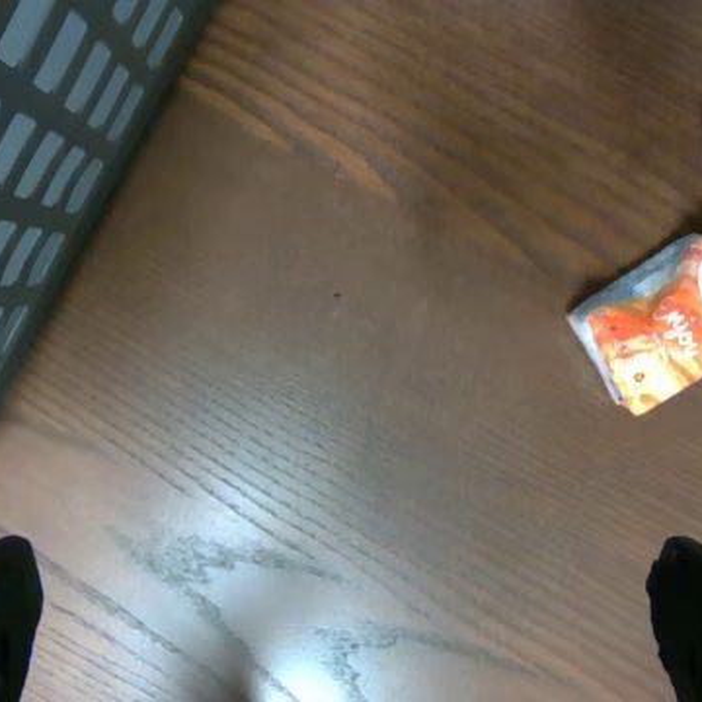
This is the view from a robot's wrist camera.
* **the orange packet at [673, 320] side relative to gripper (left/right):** Right.
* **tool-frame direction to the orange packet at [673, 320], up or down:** Down.
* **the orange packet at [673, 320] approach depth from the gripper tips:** 18.0 centimeters.
